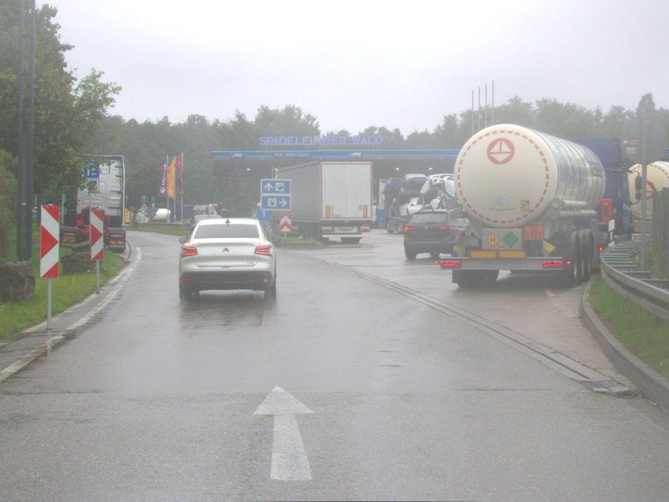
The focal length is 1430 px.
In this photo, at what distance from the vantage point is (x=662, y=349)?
14.6 meters

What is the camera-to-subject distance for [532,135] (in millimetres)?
27877

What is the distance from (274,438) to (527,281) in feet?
60.1

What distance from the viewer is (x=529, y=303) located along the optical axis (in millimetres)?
24701

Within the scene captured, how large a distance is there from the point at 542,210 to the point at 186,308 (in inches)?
302

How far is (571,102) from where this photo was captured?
91.3 ft

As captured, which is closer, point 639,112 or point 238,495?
point 238,495

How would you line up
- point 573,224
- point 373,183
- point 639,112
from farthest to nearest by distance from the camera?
1. point 373,183
2. point 573,224
3. point 639,112

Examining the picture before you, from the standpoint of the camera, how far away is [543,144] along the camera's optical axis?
27880 millimetres

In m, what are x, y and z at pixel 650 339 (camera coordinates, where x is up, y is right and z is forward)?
(-0.96, 3.44, 15.59)

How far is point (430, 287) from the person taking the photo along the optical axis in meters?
28.4

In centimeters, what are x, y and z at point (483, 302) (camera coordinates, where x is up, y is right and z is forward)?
(-89, 258, 2491)

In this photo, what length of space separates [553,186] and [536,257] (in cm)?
143

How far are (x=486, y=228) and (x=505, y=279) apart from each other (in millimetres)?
1188

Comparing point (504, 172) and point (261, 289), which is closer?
point (261, 289)

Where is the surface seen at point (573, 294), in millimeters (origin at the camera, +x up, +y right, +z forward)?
(-832, 4607, 27550)

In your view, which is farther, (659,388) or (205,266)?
(205,266)

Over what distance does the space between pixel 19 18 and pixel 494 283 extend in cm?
1990

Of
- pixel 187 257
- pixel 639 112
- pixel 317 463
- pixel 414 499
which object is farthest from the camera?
pixel 639 112

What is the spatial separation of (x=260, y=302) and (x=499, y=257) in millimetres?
5380

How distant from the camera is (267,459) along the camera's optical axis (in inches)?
360

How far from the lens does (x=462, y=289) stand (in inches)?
1103

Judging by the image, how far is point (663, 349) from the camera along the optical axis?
1440cm
